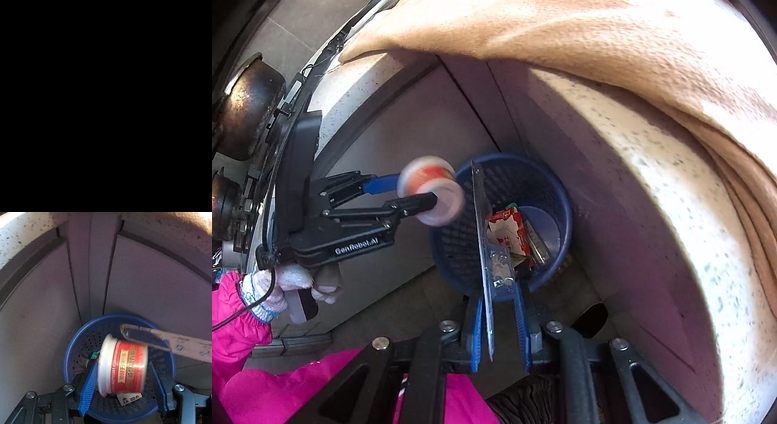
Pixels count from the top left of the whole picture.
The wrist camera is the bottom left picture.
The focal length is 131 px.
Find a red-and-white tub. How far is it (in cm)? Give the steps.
Pixel: (122, 366)
Edge pixels: (98, 365), (147, 368)
Size in the image = √((147 - 98)² + (368 - 365)²) = 49 px
Physical size ≈ 4.1 cm
Depth = focal length × physical size / size in the image = 131 × 4.1 / 49 = 11.0 cm
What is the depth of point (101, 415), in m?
0.236
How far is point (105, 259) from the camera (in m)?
0.204
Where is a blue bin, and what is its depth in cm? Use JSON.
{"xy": [73, 357], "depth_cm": 28.4}
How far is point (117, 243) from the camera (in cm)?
16.5
